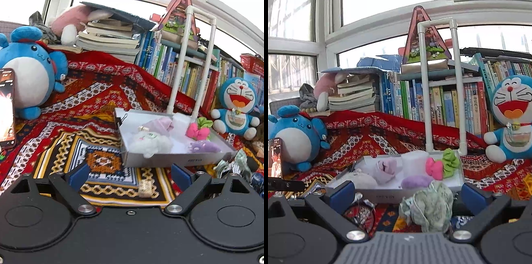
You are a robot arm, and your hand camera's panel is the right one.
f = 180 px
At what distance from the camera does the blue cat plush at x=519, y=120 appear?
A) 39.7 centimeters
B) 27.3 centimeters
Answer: A
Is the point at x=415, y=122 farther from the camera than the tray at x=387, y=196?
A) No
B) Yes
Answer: B
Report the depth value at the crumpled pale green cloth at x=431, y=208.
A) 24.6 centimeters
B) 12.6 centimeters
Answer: A
